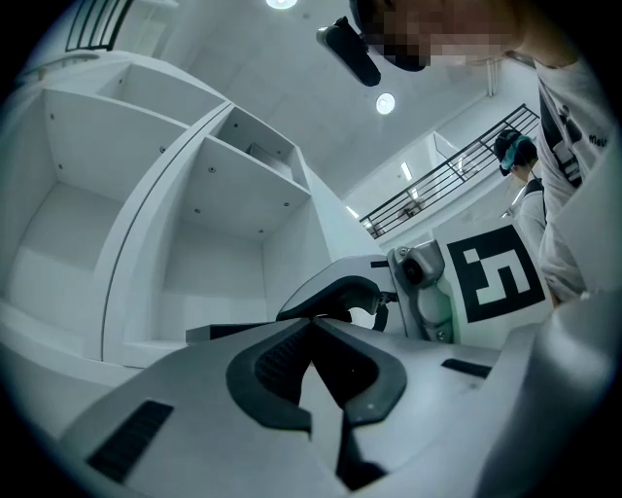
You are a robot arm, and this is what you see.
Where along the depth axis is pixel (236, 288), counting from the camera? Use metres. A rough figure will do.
Roughly 0.35 m from the viewpoint.
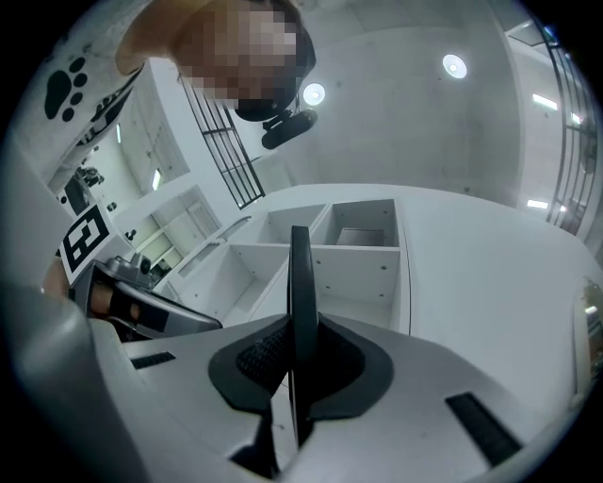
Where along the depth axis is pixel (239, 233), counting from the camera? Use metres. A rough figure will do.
Roughly 0.70 m from the viewpoint.
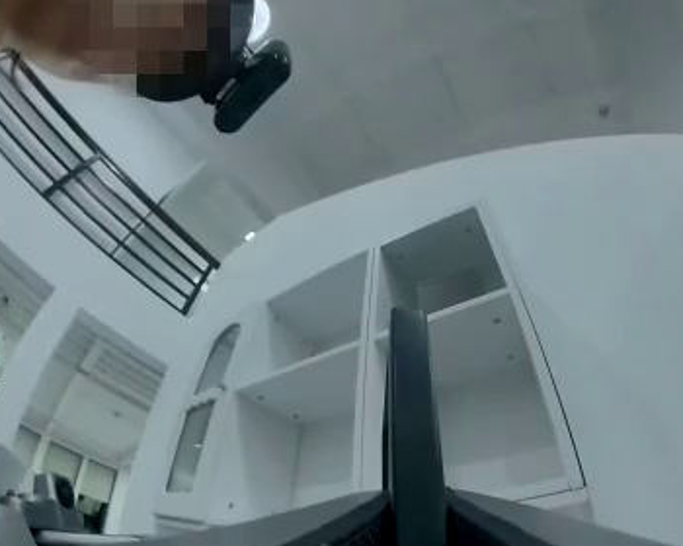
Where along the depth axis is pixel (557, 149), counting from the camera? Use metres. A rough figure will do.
Roughly 1.13 m from the viewpoint.
